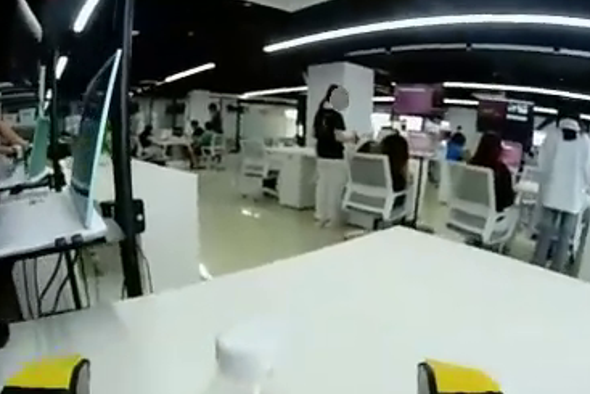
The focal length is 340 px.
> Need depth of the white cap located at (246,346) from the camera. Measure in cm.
Roughly 16.4 centimeters.
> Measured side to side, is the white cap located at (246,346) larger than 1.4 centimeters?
Yes.
